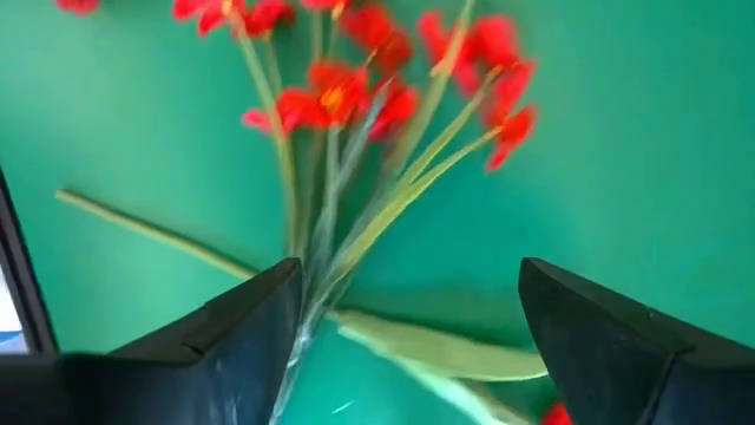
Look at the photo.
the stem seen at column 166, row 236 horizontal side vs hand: Left
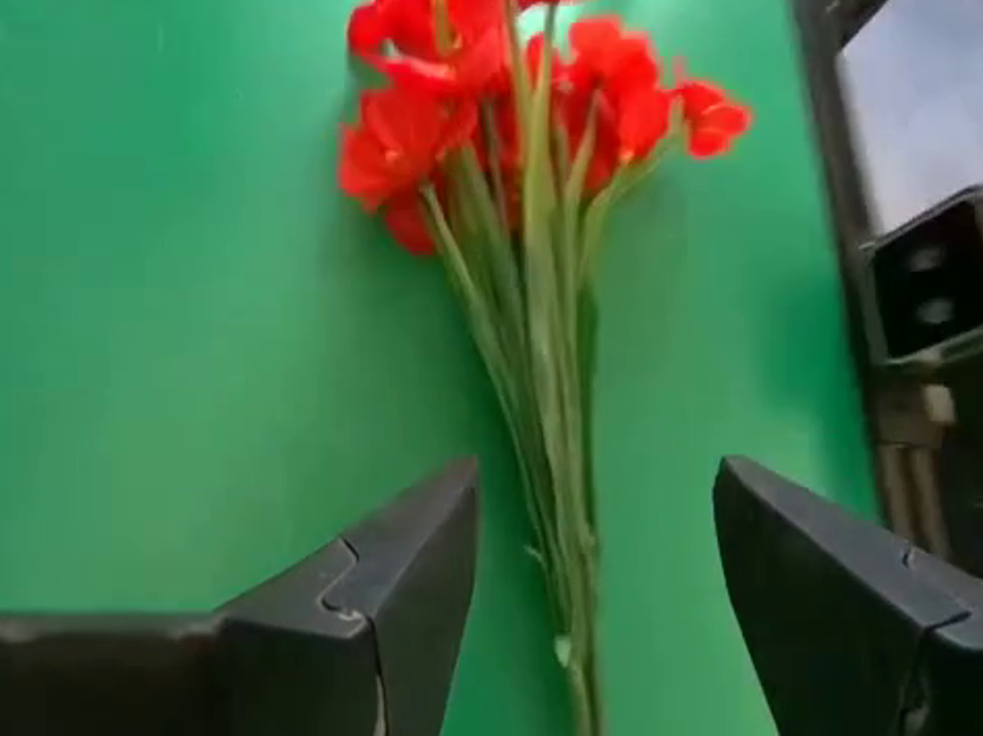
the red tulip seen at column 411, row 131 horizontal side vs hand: Left
